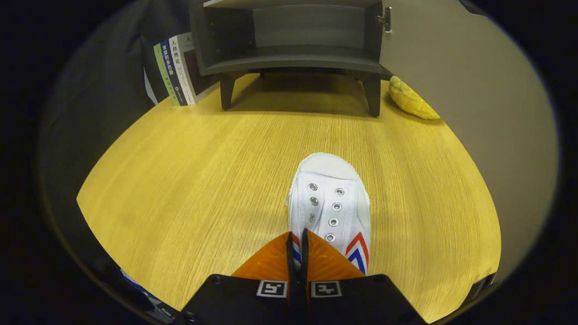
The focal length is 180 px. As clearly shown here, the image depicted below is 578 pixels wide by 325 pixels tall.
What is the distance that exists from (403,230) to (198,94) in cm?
52.2

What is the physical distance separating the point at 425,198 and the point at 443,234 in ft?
0.207

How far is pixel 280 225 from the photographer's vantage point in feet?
0.606

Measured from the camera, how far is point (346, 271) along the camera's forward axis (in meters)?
0.081

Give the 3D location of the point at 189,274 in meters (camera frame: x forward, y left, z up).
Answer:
(0.148, 0.126, -0.155)

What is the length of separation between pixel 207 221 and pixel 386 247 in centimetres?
21.3

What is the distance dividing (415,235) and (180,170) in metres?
0.348

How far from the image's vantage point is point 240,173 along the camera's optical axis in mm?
237

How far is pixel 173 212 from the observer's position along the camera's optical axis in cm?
20.5

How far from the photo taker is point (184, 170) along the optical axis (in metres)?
0.252

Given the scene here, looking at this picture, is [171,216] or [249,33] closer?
[171,216]

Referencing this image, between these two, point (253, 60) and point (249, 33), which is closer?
point (253, 60)

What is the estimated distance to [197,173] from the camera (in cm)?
24.5

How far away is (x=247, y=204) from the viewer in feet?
0.676

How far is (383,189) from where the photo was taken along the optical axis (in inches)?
7.70

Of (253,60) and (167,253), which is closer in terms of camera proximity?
(167,253)

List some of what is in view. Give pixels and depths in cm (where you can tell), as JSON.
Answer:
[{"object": "grey shoe cabinet", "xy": [297, 27]}, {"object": "white canvas shoe", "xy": [332, 200]}, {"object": "wooden tabletop", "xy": [194, 178], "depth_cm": 24.0}]

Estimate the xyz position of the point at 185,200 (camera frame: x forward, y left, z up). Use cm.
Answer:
(21.7, 14.7, -6.1)
